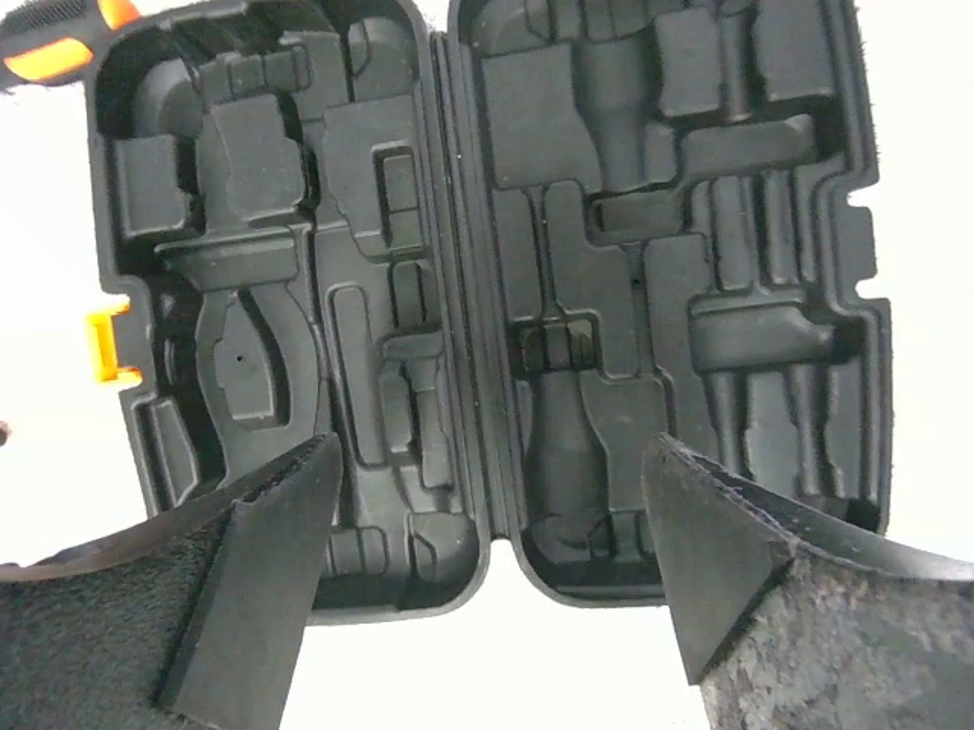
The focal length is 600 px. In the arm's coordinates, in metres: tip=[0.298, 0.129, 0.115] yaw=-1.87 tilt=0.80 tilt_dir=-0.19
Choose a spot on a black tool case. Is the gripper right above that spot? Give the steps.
Black tool case: at (515, 244)
Where the gripper would land: (516, 402)
Offset right in the picture ≈ 0.000 m
Offset up in the picture ≈ 0.062 m
Picture right, in the arm's axes = (cos(yaw), sin(yaw)) = (cos(-1.87), sin(-1.87)) = (-0.295, -0.956)
Picture up, in the arm's axes = (-sin(yaw), cos(yaw)) = (0.956, -0.295)
Move = offset right × picture right + offset up × picture up = 0.000 × (-0.295, -0.956) + 0.062 × (0.956, -0.295) = (0.059, -0.018) m
Goal = tip + move = (0.298, 0.129) + (0.059, -0.018) = (0.357, 0.111) m
Length of the move = √(0.059² + (-0.018)²) = 0.062 m
Lined up (within 0.02 m)? 0.062 ≥ 0.02, so no
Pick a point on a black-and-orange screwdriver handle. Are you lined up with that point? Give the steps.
Black-and-orange screwdriver handle: at (49, 37)
Where the gripper would land: (516, 402)
Offset right in the picture ≈ -0.191 m
Offset up in the picture ≈ 0.148 m
Picture right, in the arm's axes = (cos(yaw), sin(yaw)) = (cos(-1.87), sin(-1.87)) = (-0.295, -0.956)
Picture up, in the arm's axes = (-sin(yaw), cos(yaw)) = (0.956, -0.295)
Move = offset right × picture right + offset up × picture up = -0.191 × (-0.295, -0.956) + 0.148 × (0.956, -0.295) = (0.198, 0.139) m
Goal = tip + move = (0.298, 0.129) + (0.198, 0.139) = (0.496, 0.268) m
Length of the move = √(0.198² + 0.139²) = 0.242 m
Lined up (within 0.02 m)? 0.242 ≥ 0.02, so no
